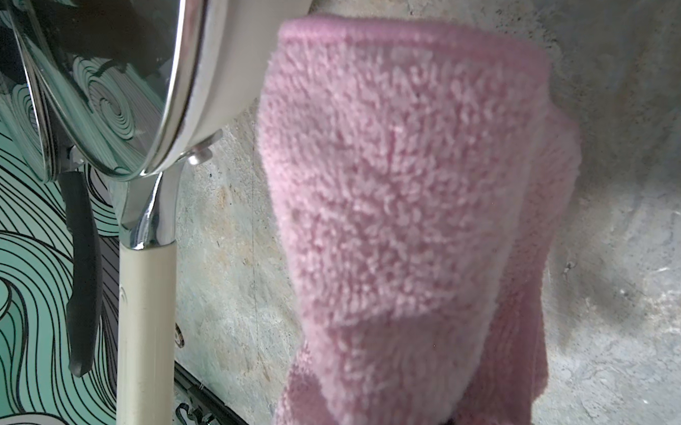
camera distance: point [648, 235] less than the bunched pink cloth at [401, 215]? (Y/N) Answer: N
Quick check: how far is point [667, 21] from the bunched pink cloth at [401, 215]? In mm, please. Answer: Approximately 105 millimetres.
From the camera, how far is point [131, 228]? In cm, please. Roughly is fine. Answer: The camera is 21 centimetres from point [131, 228].
